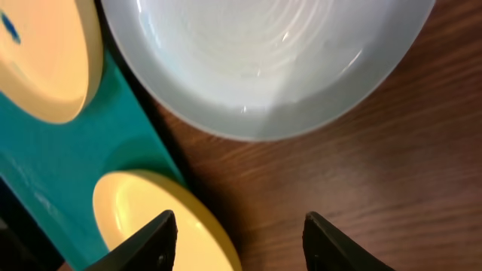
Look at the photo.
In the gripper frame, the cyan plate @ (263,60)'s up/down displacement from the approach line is 5.0 cm up.
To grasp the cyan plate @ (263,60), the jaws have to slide right.
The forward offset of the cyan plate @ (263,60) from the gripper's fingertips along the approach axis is 8.8 cm.
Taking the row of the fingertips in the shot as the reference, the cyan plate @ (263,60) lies above it.
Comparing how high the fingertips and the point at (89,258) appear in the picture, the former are higher.
